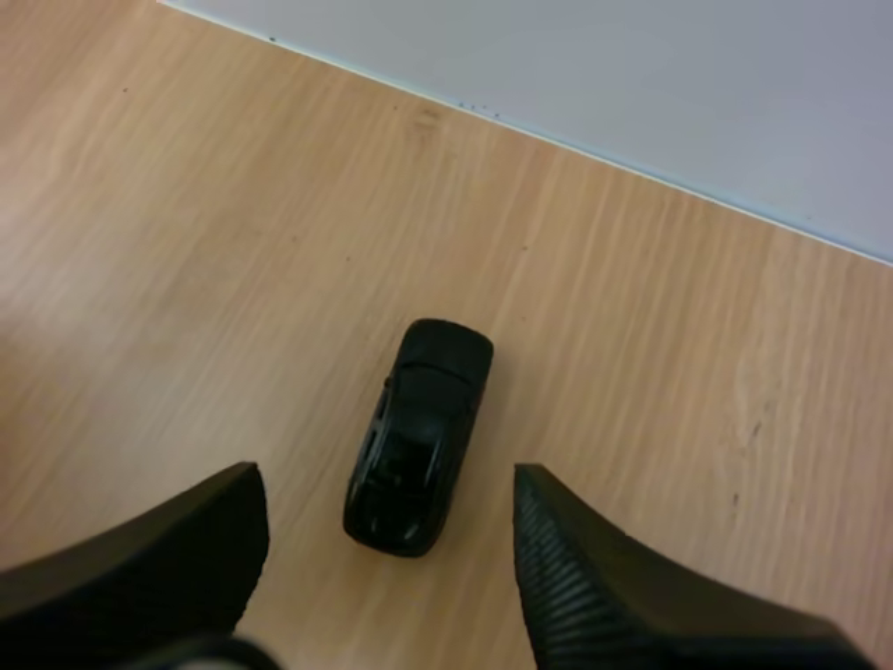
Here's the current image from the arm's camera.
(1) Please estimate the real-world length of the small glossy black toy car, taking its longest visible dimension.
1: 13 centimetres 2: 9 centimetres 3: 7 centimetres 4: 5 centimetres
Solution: 3
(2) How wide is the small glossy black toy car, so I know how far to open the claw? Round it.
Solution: 3 centimetres.
